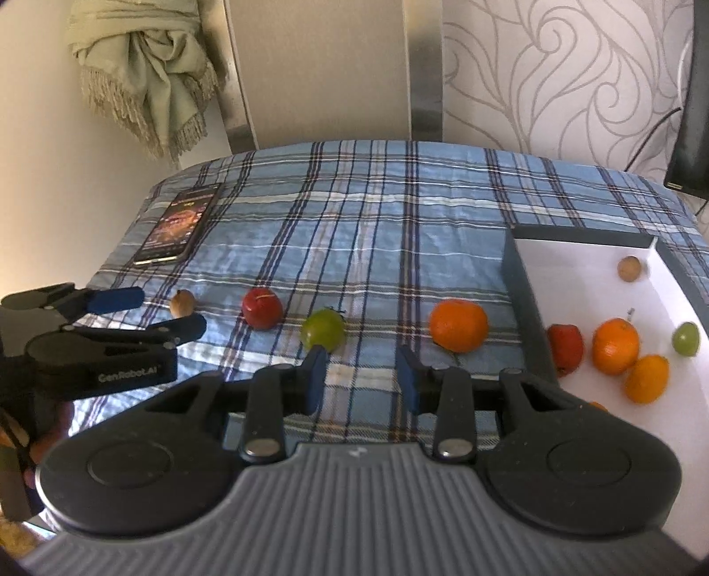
<question>how far away is pixel x=200, y=14 from the green fruit located at x=322, y=328
(in m)</question>
<answer>~0.563 m</answer>
<question>Check which of the green fruit located at x=322, y=328 and pixel x=349, y=478 is farther from the camera.</question>
<answer>The green fruit located at x=322, y=328</answer>
<question>Find the distance between pixel x=200, y=14 and the camera. (in m)</question>
<answer>~0.381 m</answer>
<question>Pixel x=122, y=239 vs the box located at x=514, y=284, which is nearer the lens?</question>
<answer>The box located at x=514, y=284</answer>
<question>how about pixel x=492, y=208, is it farther than 0.8 m from the camera
Yes or no?</question>
<answer>No</answer>
